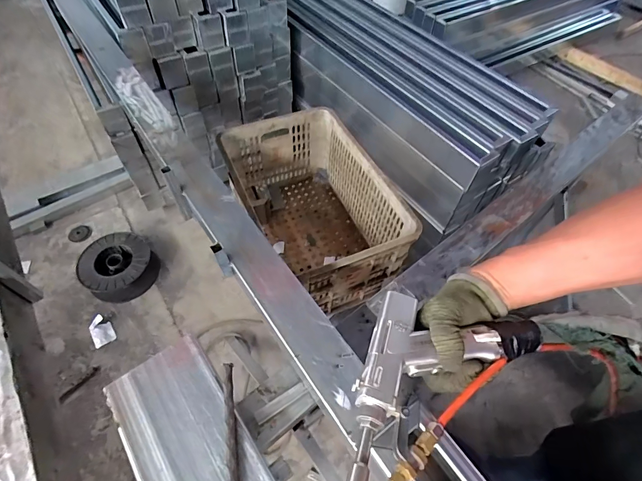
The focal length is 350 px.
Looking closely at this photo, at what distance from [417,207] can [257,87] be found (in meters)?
0.760

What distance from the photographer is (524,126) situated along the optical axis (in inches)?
38.83

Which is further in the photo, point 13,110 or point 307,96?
point 13,110

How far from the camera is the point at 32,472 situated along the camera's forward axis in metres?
0.428

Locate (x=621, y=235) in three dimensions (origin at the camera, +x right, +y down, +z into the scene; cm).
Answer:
(30.3, -0.5, 35.5)

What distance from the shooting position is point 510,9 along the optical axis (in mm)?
1766

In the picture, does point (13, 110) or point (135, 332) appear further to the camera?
point (13, 110)

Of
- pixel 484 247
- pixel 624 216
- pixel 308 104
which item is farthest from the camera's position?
pixel 308 104

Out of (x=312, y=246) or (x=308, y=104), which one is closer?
(x=312, y=246)

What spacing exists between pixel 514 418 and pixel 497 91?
1.070m

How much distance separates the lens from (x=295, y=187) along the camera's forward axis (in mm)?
1205

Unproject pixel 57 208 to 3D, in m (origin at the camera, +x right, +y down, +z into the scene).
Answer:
(-1.130, -0.135, 1.500)

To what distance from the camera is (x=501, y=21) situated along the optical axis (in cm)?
184.3

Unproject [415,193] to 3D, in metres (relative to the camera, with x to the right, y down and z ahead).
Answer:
(0.329, -0.164, 1.225)

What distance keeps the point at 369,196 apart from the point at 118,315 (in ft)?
3.324

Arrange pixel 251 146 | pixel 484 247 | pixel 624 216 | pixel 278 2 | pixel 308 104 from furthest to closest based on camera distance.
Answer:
pixel 308 104
pixel 278 2
pixel 251 146
pixel 484 247
pixel 624 216

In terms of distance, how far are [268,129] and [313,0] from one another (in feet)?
2.517

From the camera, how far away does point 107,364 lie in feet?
3.904

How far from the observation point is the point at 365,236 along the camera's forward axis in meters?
1.085

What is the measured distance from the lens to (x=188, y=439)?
49.5cm

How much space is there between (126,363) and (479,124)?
1.343m

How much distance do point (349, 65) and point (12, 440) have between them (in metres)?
1.201

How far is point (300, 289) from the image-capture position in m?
0.587
